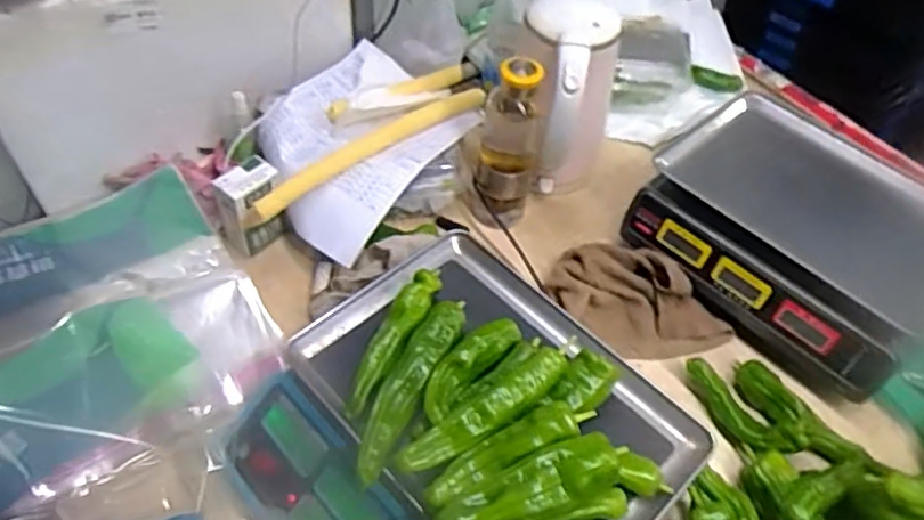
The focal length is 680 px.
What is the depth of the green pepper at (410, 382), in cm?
60.7
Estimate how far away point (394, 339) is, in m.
0.620
